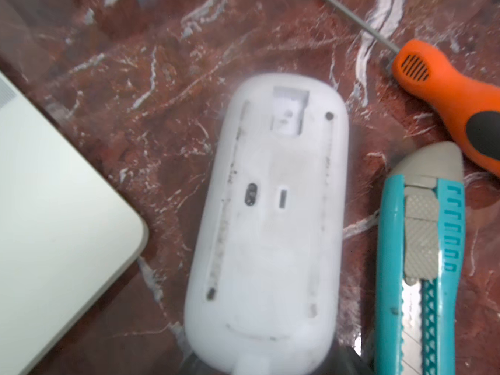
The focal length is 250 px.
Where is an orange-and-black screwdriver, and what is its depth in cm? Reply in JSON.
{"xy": [499, 130], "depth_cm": 10.2}
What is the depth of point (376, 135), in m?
0.125
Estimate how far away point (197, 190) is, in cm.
11.6
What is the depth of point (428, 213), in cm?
9.8
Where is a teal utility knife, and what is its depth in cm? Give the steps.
Position in the image: (421, 224)
Edges: (376, 286), (456, 290)
Span in pixels = √((456 − 376)² + (290 − 286)²) = 80 px
Real span ≈ 3.0 cm
Distance = focal length × real span ÷ span in pixels = 250 × 3.0 ÷ 80 = 9.4 cm
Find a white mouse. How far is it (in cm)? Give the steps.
Position in the image: (266, 265)
Edges: (201, 220), (342, 238)
Span in pixels = √((342 − 201)² + (238 − 220)²) = 142 px
Real span ≈ 5.2 cm
Distance = focal length × real span ÷ span in pixels = 250 × 5.2 ÷ 142 = 9.2 cm
